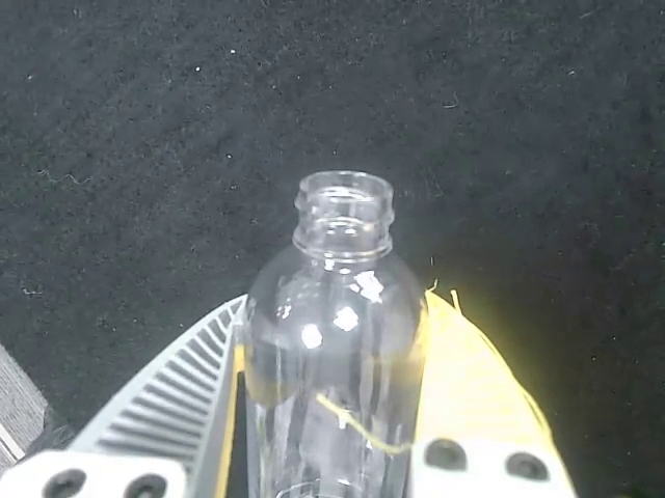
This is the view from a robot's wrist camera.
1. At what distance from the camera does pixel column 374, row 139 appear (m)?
0.194 m.
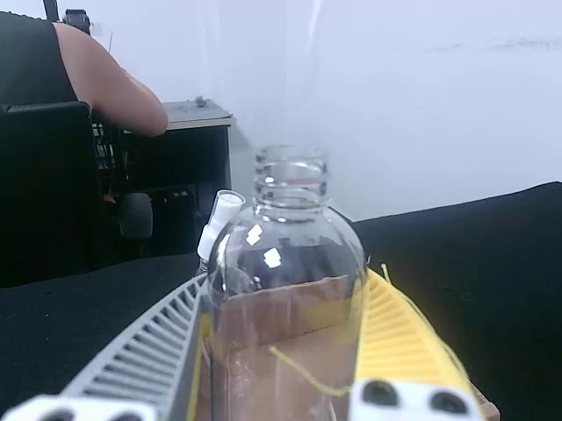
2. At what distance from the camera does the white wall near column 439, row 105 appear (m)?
0.947 m.
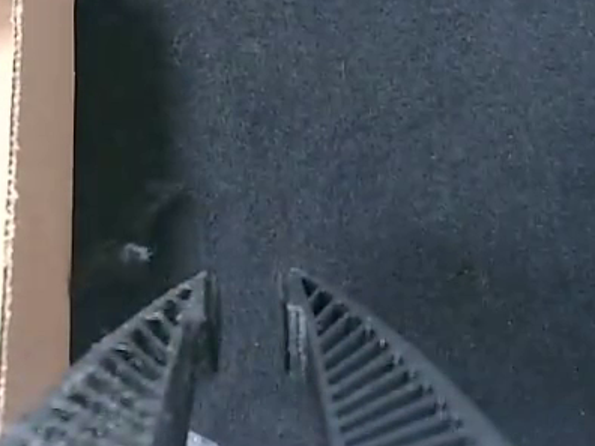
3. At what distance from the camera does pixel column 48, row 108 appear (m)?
0.175 m.
